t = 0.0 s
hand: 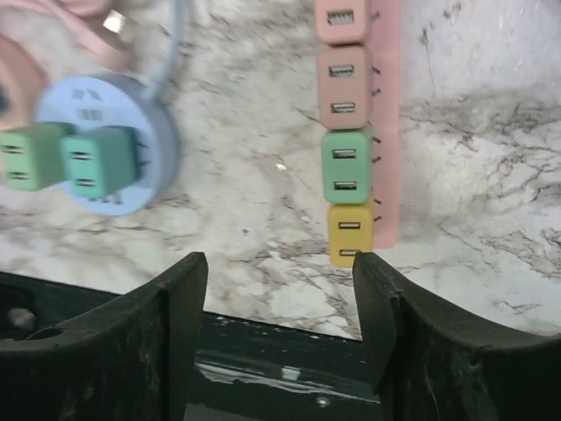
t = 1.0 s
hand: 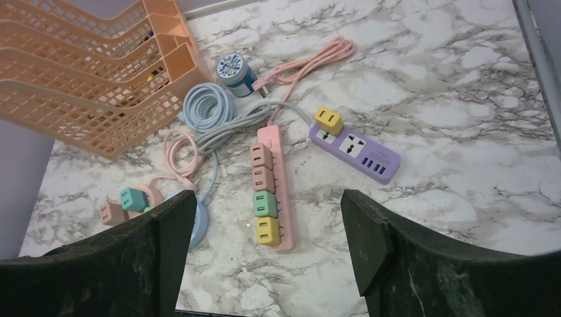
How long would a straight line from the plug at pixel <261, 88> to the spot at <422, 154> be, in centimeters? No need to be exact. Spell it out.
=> Thirty-four centimetres
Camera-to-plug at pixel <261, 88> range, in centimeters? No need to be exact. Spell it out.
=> Sixty-one centimetres
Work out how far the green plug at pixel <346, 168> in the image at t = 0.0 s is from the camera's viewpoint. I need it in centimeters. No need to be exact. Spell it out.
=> Twenty centimetres
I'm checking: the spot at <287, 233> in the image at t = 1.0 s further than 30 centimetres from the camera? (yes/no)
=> Yes
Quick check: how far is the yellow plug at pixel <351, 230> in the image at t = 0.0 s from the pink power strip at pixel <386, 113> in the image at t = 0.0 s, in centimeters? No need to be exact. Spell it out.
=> Eight centimetres
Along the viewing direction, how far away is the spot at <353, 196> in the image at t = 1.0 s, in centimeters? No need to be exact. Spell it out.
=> Thirteen centimetres
